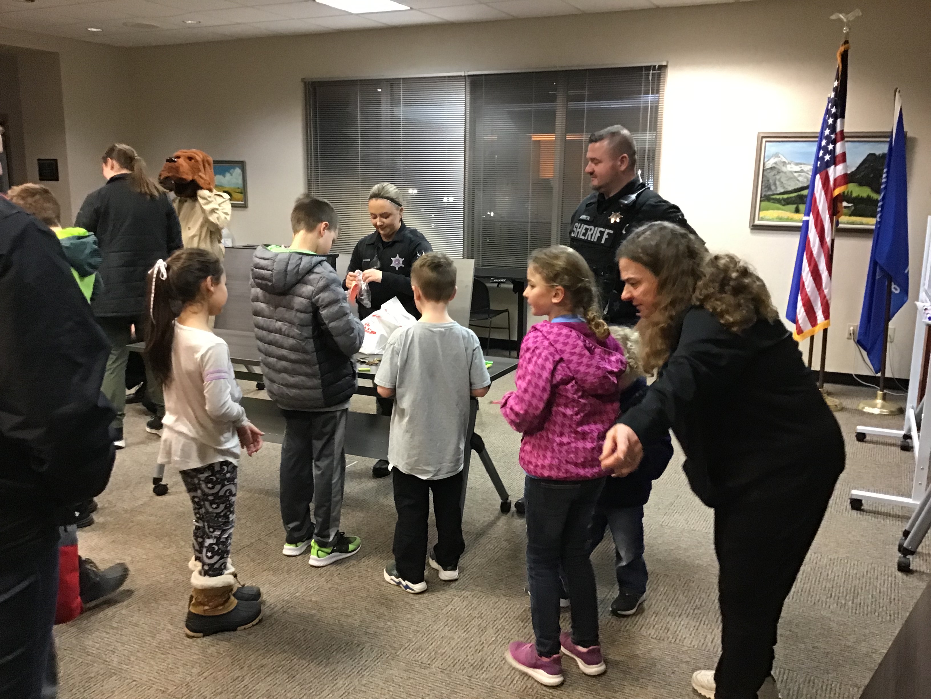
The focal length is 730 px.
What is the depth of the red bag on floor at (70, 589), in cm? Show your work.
Edges: (72, 544), (68, 621)
Real size ~ 22.2 cm
Apparent size = sqrt((72 - 68)**2 + (621 - 544)**2) = 77 px
Distance from the camera = focal length * real size / apparent size = 730 * 22.2 / 77 = 210.5 cm
